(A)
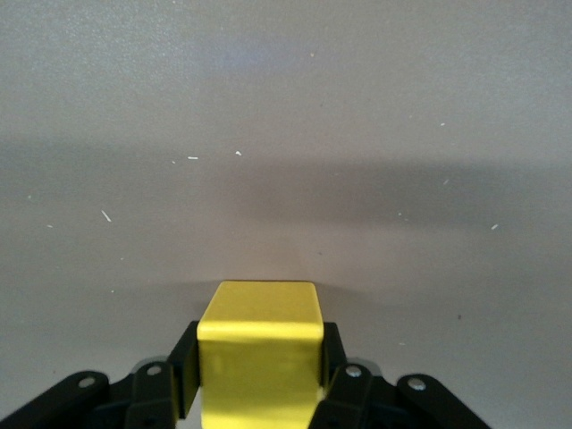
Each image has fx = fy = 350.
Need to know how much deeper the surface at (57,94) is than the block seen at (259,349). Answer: 2.3 cm.
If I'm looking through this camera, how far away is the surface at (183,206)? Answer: 17.2 cm.
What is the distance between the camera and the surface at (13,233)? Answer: 17.7 cm.
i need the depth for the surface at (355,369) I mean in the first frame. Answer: 11.6 cm.
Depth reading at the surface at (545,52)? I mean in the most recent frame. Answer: 15.0 cm.
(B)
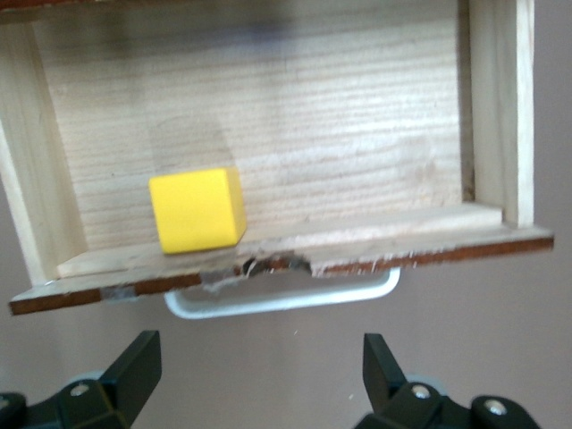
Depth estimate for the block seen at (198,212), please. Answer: 21.4 cm.
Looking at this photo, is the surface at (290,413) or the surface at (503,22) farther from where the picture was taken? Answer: The surface at (290,413).
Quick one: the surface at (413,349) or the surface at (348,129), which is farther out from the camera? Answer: The surface at (413,349).
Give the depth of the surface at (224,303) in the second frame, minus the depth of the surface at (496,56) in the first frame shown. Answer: 11.1 cm.
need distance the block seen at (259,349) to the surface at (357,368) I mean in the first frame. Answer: 3.9 cm.
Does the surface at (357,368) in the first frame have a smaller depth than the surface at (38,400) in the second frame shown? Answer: Yes.
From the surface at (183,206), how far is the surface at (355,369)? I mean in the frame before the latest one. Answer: 10.9 cm.
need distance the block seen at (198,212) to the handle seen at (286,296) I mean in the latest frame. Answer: 9.9 cm.
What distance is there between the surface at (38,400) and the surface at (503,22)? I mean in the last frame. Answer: 59.0 cm.
